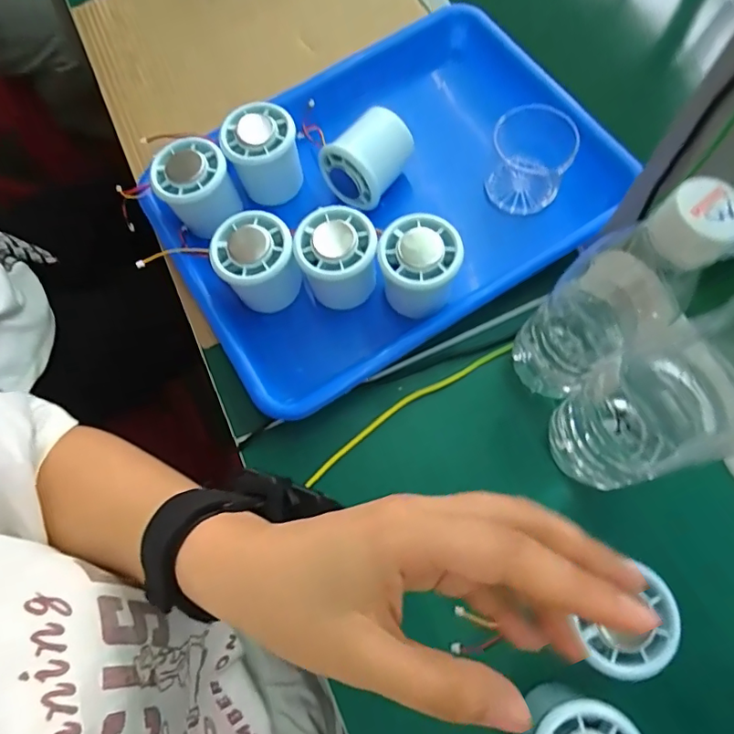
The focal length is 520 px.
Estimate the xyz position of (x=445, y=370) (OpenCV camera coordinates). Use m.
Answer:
(0.057, 0.002, 0.379)

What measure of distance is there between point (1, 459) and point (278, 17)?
0.54 meters

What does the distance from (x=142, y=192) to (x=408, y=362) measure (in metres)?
0.24

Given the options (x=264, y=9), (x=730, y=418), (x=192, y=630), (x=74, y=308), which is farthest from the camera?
(x=74, y=308)

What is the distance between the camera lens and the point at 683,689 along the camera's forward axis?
33.6cm

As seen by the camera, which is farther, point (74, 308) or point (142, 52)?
point (74, 308)

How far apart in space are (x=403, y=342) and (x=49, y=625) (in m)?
0.25

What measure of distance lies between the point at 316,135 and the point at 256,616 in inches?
14.94

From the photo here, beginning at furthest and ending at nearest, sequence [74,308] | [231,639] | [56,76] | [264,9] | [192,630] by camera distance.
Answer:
[56,76], [74,308], [264,9], [231,639], [192,630]

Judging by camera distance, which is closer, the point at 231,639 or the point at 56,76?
the point at 231,639

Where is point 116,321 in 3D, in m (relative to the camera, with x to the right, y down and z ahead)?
(-0.321, -0.058, 0.666)

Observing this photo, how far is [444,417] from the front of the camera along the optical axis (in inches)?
15.03

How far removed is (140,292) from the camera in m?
0.66

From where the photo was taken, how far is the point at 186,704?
28.6 centimetres

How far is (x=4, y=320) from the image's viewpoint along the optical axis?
52.6 cm

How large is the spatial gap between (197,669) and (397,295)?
279mm

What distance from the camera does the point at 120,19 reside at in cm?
52.8

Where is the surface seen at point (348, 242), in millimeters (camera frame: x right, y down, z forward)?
(-13, -84, 350)

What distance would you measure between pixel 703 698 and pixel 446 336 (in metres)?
0.28

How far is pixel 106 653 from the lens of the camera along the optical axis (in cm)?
22.9

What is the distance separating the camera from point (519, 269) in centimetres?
36.8

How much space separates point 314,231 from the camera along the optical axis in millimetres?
354

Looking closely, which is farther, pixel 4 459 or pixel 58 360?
pixel 58 360
